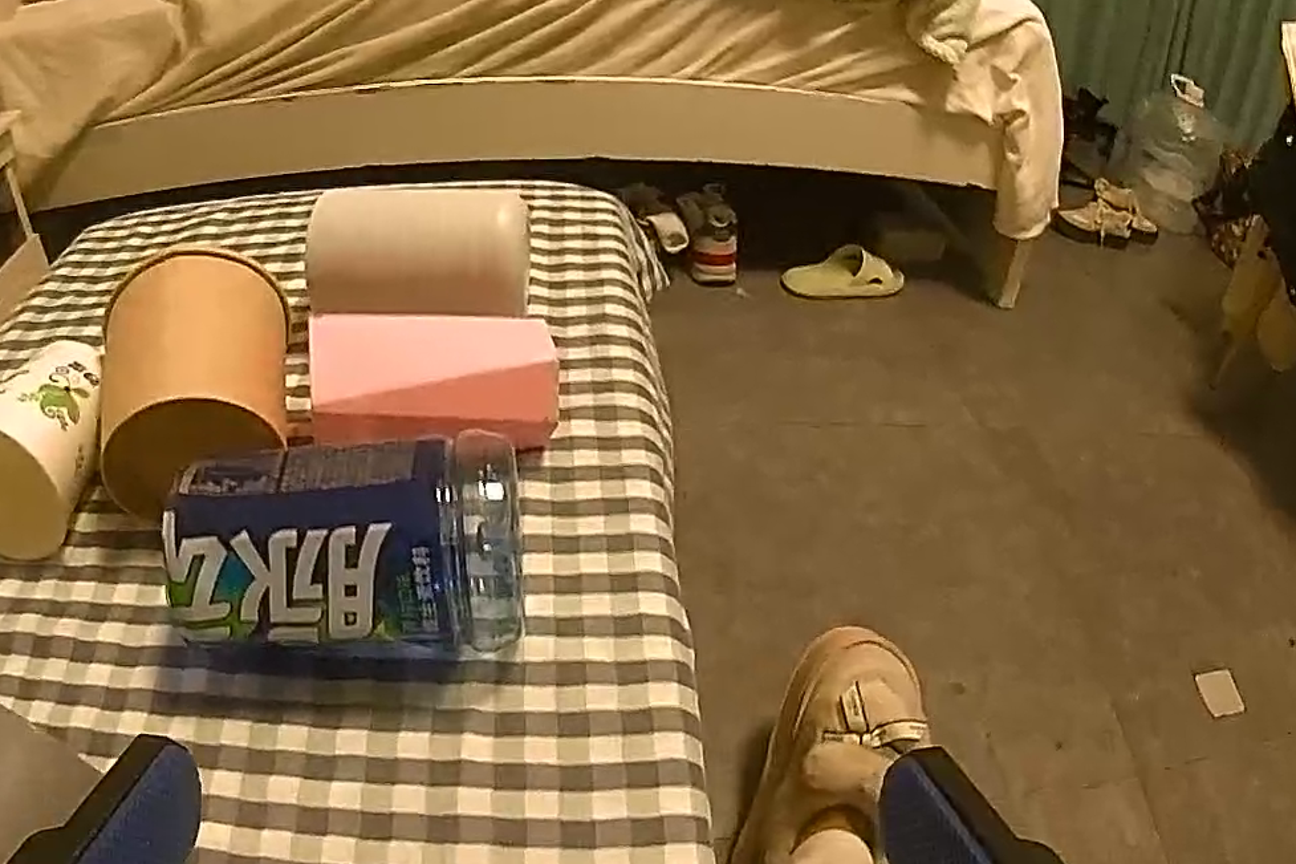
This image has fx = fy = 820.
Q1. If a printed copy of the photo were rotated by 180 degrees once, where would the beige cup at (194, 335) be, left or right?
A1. right

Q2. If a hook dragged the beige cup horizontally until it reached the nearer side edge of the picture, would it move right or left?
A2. left

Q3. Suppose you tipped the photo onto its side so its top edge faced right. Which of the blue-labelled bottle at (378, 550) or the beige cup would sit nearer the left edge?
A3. the blue-labelled bottle

